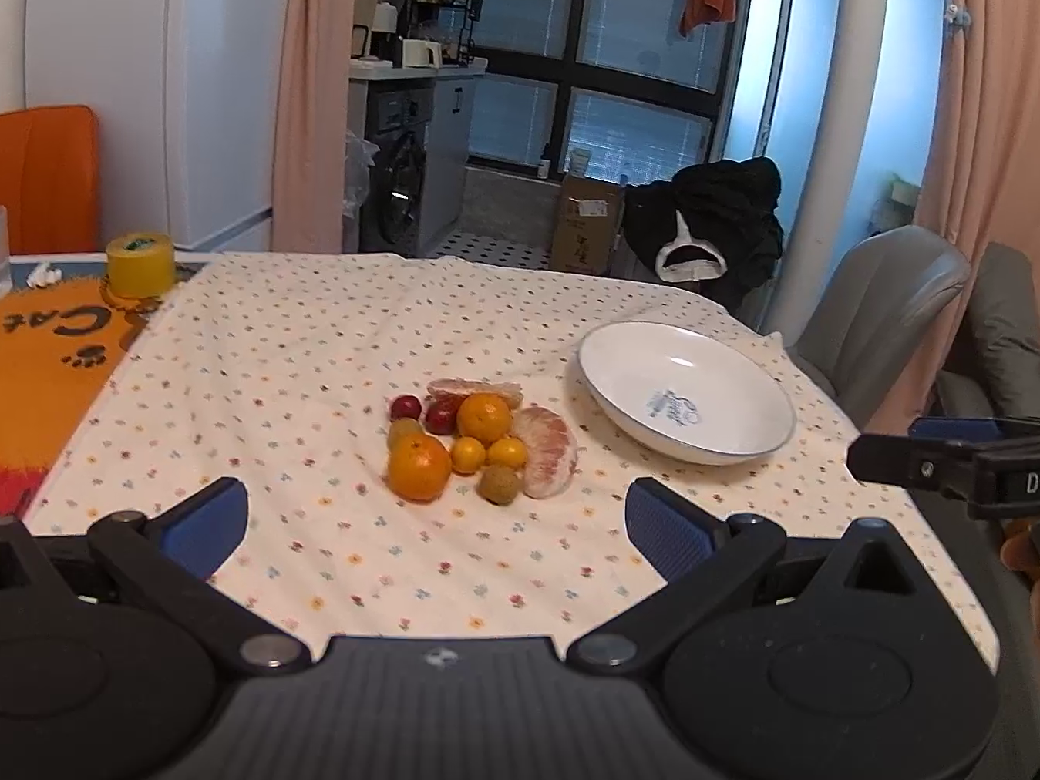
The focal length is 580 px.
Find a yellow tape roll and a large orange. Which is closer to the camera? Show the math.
Yellow tape roll: at (138, 260), depth ~ 55.0 cm
Large orange: at (421, 465), depth ~ 35.6 cm
Depths: 35.6 < 55.0
Closer: large orange
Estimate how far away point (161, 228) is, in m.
1.05
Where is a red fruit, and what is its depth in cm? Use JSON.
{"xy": [404, 407], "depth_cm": 42.6}
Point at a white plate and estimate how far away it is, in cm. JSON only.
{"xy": [682, 392], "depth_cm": 50.8}
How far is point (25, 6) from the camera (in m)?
0.89
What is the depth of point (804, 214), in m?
1.25
